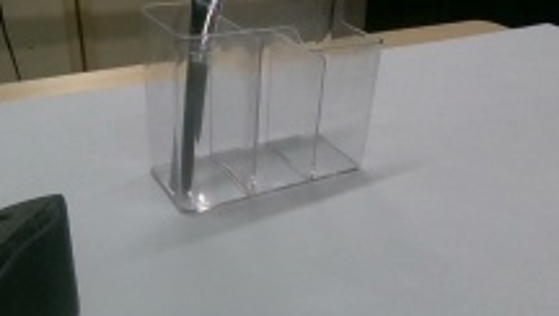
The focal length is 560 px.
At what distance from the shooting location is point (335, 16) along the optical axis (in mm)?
361

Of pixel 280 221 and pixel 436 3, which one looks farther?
pixel 436 3

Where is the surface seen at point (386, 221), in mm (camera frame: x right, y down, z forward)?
(61, 36, 317)

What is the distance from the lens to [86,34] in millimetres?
1524

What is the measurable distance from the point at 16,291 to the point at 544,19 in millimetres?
1440

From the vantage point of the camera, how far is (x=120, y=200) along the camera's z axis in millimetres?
318

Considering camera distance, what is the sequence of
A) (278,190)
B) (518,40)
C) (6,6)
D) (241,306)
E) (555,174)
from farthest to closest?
(6,6) → (518,40) → (555,174) → (278,190) → (241,306)

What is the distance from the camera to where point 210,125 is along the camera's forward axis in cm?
28.7

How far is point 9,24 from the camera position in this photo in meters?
1.384

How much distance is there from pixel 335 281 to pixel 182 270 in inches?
2.91

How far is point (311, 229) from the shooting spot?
12.02 inches

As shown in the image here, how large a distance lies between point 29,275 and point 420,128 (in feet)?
1.253

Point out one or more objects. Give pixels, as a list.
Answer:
- clear organizer (262, 94)

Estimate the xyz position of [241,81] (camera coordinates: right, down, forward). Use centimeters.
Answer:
(-1.9, -3.8, 28.5)

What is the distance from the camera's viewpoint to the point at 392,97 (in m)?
0.480

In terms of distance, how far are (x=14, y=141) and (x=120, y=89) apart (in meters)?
0.105

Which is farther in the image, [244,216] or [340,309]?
[244,216]

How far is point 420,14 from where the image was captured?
5.282 feet
